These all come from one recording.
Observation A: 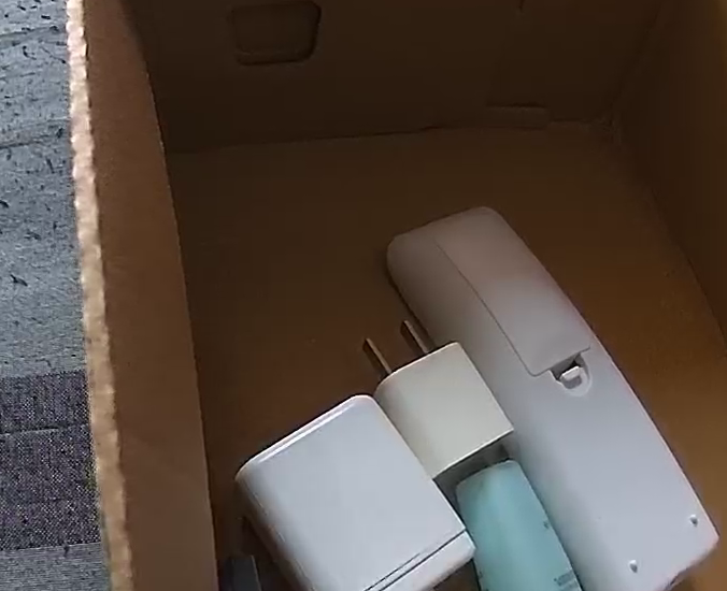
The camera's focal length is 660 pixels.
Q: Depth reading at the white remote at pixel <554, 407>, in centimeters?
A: About 17.5 cm
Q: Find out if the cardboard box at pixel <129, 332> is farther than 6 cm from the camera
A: Yes
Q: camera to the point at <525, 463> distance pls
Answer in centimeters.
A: About 17.2 cm
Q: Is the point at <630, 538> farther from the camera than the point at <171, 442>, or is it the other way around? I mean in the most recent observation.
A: The point at <630, 538>
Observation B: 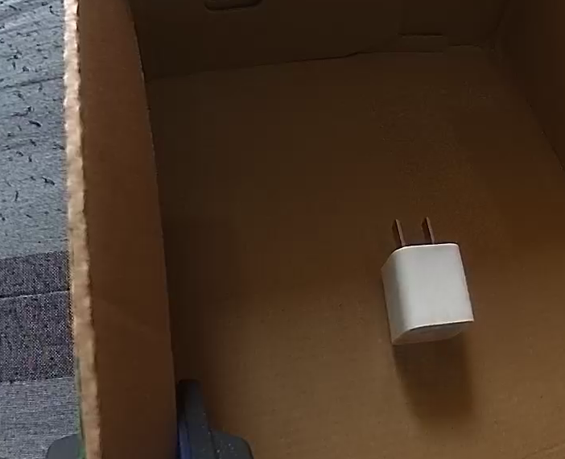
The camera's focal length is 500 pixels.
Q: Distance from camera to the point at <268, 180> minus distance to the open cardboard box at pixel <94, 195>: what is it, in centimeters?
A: About 12.7 cm
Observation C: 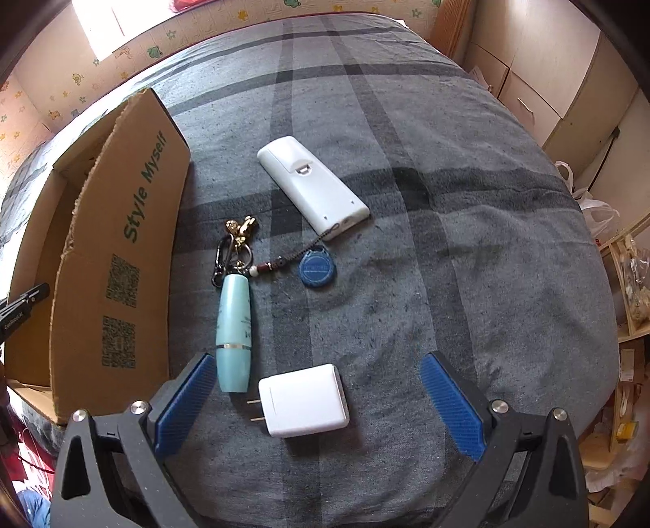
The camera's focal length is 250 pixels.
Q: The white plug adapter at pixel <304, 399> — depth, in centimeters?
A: About 13.8 cm
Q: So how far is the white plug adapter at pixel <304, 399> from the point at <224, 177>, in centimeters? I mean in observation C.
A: About 22.5 cm
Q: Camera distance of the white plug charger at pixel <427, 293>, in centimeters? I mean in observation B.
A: About 16.6 cm
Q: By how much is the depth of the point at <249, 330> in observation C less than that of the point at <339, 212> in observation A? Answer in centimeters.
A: 5.5 cm
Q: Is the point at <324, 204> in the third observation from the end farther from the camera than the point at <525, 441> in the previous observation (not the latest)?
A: Yes
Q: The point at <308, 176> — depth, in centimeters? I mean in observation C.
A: About 20.5 cm
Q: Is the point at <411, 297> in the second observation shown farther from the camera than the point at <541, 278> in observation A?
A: No
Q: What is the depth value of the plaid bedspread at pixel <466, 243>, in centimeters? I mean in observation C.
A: About 17.8 cm
